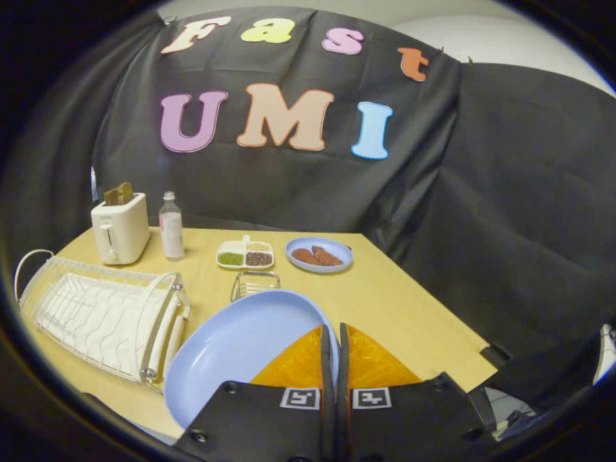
the spot at (237, 151) depth from viewpoint - 821 mm
how much farther the spot at (413, 257) is than the spot at (406, 141) - 190 mm
the spot at (509, 246) vs the spot at (175, 332) closest - The spot at (175, 332)
the spot at (300, 181) camera range - 892 mm
the spot at (365, 385) depth estimate - 68 mm
the spot at (365, 385) to the spot at (406, 141) straight line - 1062 mm
